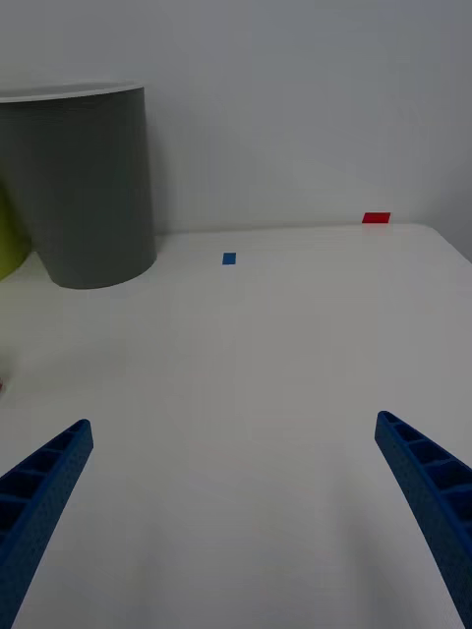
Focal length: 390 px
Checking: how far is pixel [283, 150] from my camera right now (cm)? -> Roughly 58.7 centimetres
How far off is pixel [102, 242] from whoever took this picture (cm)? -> Roughly 48.6 centimetres
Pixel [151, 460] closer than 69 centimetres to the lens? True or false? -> True
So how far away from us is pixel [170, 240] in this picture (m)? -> Roughly 0.645 metres
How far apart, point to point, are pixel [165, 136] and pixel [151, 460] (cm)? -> Roughly 47.3 centimetres
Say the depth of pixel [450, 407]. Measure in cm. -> Roughly 32.4 centimetres
